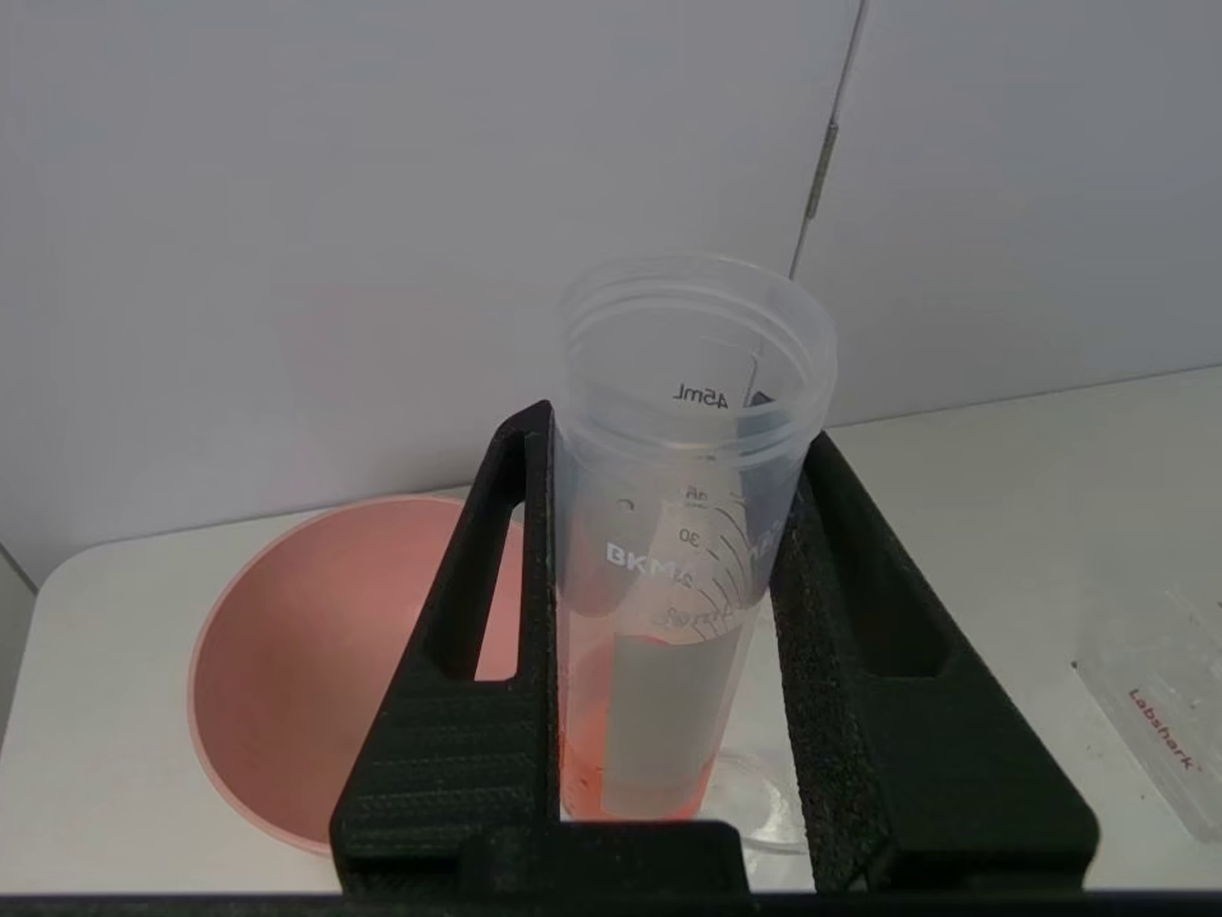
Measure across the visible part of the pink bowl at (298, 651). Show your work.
Real size ≈ 13.0 cm
Opposite edges: (237, 810), (357, 504)
Size in the image = √((357 − 237)² + (810 − 504)²) = 329 px
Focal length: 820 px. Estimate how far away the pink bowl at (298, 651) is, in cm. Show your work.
Distance from the camera = focal length × real size / size in the image = 820 × 13.0 / 329 = 32.4 cm
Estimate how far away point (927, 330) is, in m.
0.469
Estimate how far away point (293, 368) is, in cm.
37.7
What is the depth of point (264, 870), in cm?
33.1
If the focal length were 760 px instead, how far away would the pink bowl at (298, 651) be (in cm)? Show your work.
Distance from the camera = focal length × real size / size in the image = 760 × 13.0 / 329 = 30.0 cm
